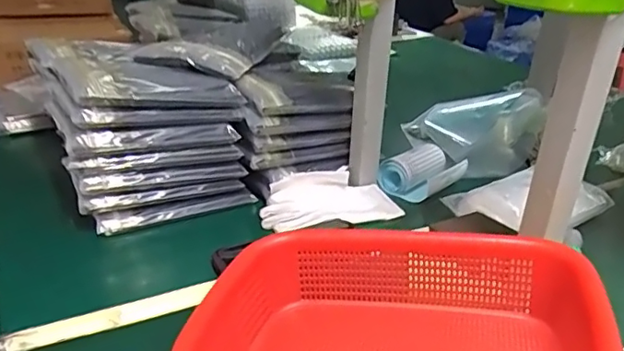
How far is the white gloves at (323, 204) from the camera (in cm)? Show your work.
Opposite edges: (260, 225), (403, 210)
Real size ≈ 18.0 cm
Size in the image = sqrt((403 - 260)^2 + (225 - 210)^2) = 144 px
Focal length ≈ 550 px
Depth = focal length * real size / size in the image = 550 * 18.0 / 144 = 68.8 cm
